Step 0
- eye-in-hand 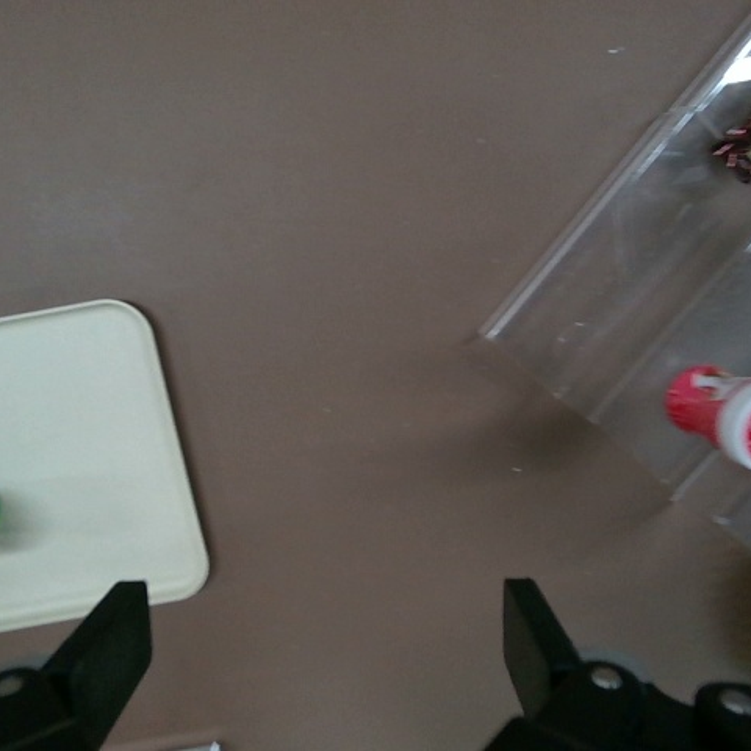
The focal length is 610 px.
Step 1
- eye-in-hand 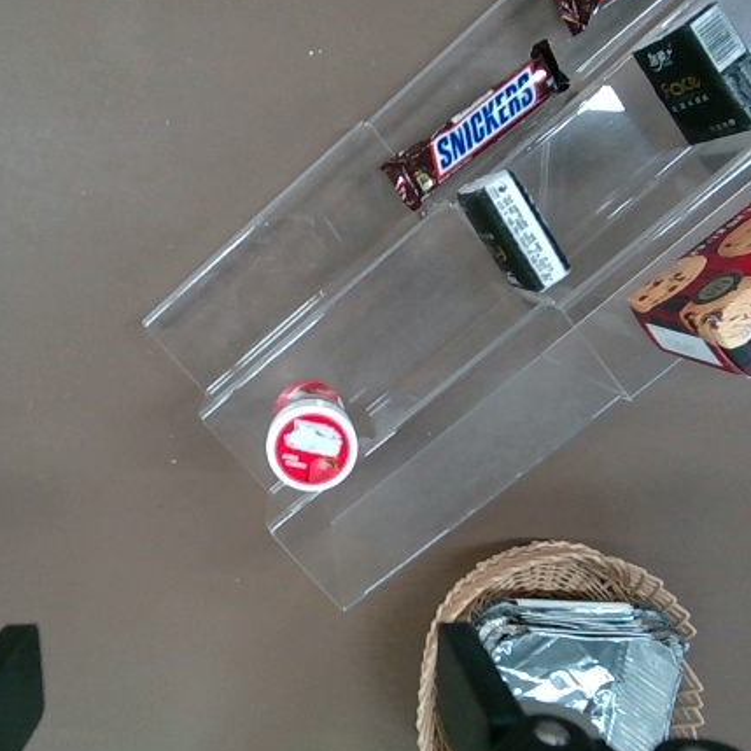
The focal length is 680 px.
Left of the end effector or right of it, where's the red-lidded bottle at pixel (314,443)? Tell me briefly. Right for the red-lidded bottle at pixel (314,443).
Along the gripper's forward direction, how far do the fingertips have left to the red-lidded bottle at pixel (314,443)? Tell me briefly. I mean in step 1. That'd be 0.249 meters.
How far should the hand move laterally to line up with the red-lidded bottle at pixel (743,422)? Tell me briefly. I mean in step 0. I'd say 0.229 meters to the right.
